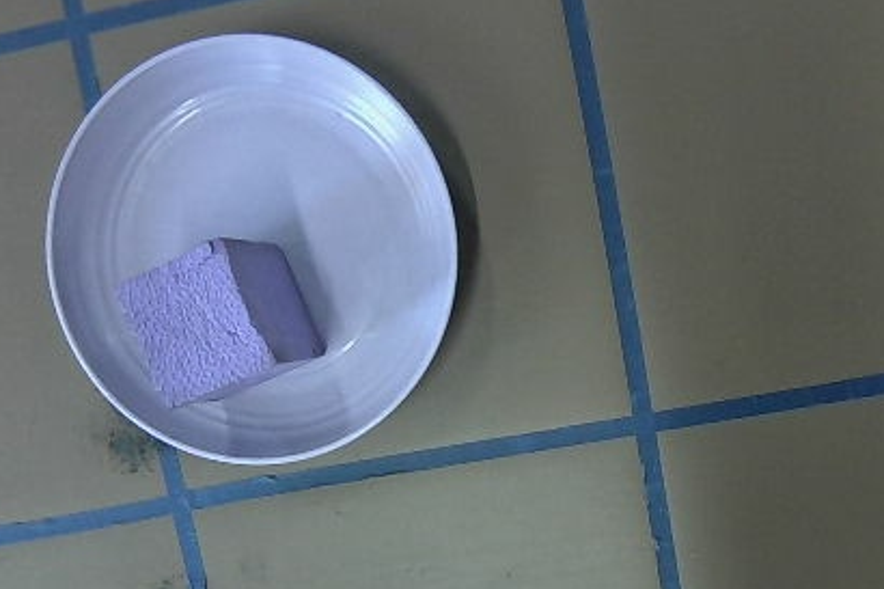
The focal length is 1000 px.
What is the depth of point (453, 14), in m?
0.471
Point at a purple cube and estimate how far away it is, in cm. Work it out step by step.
Location: (218, 320)
Edges: (142, 351), (297, 284)
Size in the image = sqrt((297 - 142)**2 + (351 - 284)**2) = 169 px
True size ~ 7.7 cm
Distance = focal length * true size / size in the image = 1000 * 7.7 / 169 = 45.6 cm
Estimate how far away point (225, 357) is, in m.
0.427
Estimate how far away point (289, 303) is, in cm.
46.9
